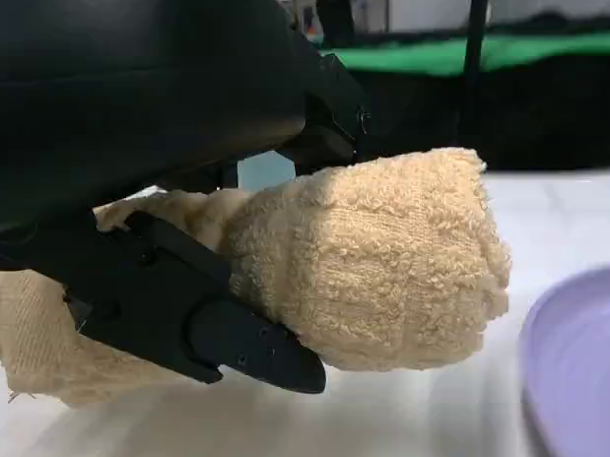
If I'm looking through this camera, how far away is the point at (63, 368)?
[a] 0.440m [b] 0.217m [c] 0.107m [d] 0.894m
[c] 0.107m
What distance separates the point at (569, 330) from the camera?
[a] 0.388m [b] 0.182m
[b] 0.182m
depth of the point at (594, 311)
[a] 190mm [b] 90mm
[a] 190mm
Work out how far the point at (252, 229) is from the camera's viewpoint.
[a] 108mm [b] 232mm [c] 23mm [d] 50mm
[a] 108mm
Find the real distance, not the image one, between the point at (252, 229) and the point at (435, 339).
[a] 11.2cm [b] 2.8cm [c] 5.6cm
[c] 5.6cm
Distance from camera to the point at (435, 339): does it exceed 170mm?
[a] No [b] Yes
[a] No
